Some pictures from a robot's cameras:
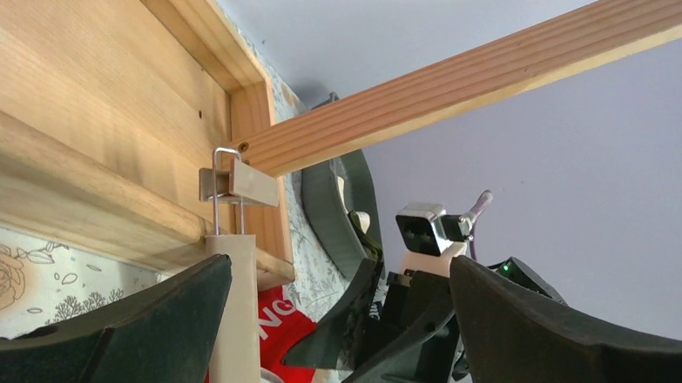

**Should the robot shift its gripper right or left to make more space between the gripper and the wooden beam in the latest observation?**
left

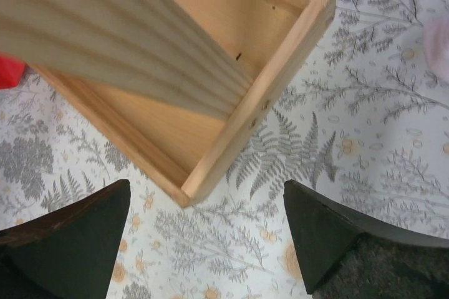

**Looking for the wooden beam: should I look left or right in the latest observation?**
left

